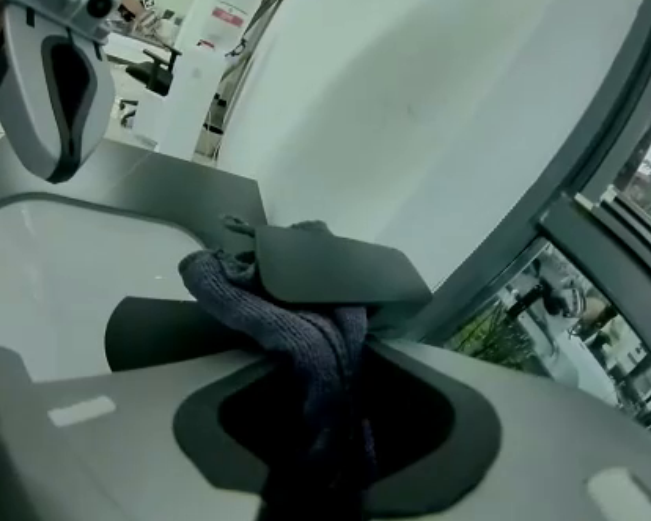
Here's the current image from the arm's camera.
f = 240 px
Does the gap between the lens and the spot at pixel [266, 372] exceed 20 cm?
nope
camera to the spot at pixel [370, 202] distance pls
I'd say 25.5 cm.
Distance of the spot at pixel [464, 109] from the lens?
Approximately 16.5 cm.
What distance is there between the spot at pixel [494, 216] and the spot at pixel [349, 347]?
The distance is about 31.6 cm.
